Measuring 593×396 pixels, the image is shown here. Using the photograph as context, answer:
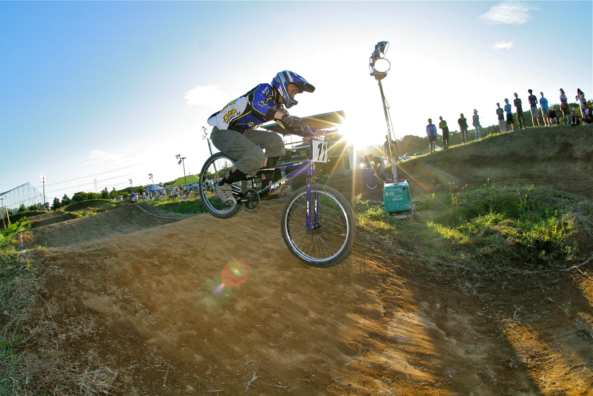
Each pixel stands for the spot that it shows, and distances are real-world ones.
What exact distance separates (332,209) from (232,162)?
7.42 feet

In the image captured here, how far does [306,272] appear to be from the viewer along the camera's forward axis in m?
5.99

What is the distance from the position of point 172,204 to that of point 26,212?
60.5ft

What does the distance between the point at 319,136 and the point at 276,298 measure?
96.6 inches

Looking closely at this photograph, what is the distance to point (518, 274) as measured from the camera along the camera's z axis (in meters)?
8.27

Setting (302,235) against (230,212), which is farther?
(230,212)

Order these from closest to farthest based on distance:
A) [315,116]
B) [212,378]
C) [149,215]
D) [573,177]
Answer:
[212,378], [149,215], [573,177], [315,116]

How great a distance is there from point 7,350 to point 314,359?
3.05 metres

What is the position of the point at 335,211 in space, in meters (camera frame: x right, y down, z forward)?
(0.51, 0.17, 4.41)

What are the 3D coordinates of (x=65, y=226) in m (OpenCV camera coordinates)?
(-8.60, 1.08, 12.55)

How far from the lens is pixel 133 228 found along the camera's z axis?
1134cm

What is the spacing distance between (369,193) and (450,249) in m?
8.93

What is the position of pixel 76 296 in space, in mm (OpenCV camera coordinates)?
(-2518, 1128, 3857)

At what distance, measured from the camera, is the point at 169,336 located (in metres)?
3.80

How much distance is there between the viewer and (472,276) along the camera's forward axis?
8109mm

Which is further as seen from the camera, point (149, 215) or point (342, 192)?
point (342, 192)

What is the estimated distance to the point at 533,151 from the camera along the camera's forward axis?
20.3m

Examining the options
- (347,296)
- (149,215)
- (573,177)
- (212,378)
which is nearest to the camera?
(212,378)

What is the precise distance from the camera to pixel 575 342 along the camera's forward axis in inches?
214

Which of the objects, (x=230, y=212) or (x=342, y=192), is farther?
(x=342, y=192)

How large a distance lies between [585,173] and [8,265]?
22.8 metres

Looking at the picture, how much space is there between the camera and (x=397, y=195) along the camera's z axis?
11.4 metres

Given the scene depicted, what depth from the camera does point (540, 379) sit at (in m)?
4.74
